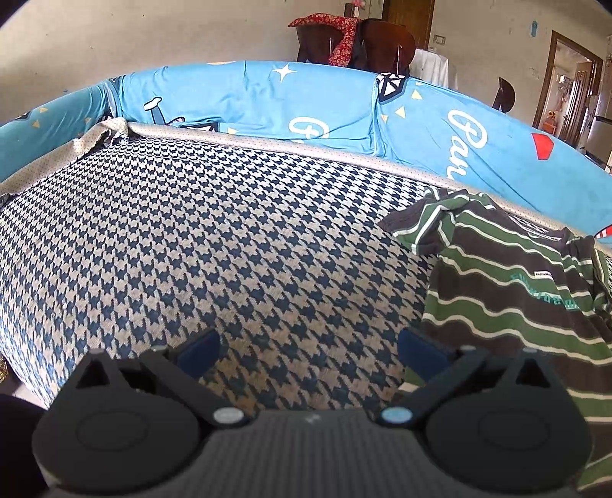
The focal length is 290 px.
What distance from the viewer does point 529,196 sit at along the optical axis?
423 millimetres

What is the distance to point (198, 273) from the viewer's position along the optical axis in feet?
0.864

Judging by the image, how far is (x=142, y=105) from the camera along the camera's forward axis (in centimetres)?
53.6

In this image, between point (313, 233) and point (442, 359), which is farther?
point (313, 233)

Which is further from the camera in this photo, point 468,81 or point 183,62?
point 468,81

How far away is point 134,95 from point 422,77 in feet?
5.561

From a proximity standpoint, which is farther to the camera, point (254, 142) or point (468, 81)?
point (468, 81)

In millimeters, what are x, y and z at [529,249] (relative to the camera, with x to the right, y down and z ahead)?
(317, -23, 329)

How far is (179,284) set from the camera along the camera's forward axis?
25.0 cm

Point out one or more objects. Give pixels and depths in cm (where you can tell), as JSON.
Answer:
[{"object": "houndstooth seat cover", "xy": [229, 245], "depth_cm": 30.1}, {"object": "blue printed cover", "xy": [306, 103], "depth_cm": 47.1}, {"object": "doorway", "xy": [570, 88]}]

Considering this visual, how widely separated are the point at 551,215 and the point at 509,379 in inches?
22.37

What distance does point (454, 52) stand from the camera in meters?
2.674

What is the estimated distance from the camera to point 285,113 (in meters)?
0.487

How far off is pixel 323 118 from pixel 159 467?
1.758 ft

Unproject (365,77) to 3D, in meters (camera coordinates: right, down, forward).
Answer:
(0.096, -0.340, 0.432)

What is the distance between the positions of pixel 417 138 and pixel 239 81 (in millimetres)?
366

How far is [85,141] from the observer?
0.462 metres

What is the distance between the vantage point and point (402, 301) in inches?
10.30
